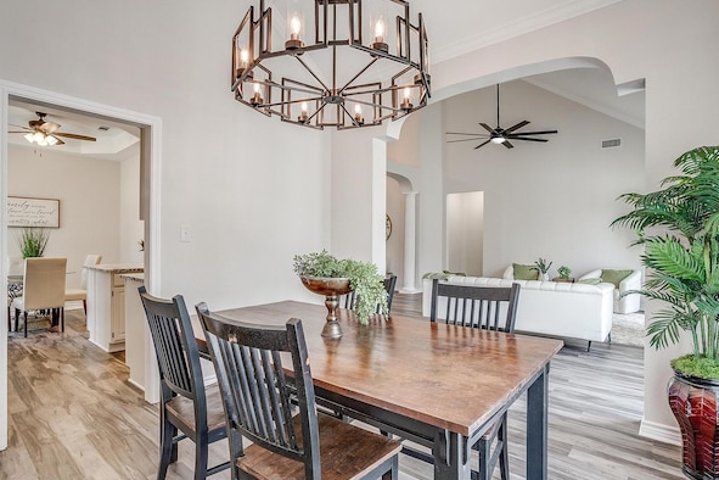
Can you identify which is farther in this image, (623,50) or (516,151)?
(516,151)

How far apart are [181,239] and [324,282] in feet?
5.97

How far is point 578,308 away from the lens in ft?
13.8

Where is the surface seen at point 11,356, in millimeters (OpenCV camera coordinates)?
(-3627, 1211, 3955)

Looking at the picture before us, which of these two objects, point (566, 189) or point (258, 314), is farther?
point (566, 189)

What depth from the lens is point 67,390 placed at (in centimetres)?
310

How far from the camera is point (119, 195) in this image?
7.35m

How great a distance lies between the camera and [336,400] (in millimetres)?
1330

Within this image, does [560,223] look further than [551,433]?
Yes

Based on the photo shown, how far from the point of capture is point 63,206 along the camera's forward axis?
667 centimetres

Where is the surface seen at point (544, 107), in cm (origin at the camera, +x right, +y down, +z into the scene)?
(363, -260, 785)

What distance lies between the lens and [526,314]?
4.53 metres

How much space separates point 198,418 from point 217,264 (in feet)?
6.37

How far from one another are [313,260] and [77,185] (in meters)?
6.96

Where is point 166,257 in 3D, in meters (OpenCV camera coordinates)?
(-1.50, 0.14, 2.98)

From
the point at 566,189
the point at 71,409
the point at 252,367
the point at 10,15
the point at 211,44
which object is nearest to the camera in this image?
the point at 252,367

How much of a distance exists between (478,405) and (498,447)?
868mm

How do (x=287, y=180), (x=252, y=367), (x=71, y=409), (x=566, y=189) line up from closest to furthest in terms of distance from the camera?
(x=252, y=367) < (x=71, y=409) < (x=287, y=180) < (x=566, y=189)

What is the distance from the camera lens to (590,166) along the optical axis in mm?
7387

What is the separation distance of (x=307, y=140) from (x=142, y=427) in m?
2.95

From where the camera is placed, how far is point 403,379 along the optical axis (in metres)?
1.31

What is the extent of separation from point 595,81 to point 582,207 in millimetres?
2558

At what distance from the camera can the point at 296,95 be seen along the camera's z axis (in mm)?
4112
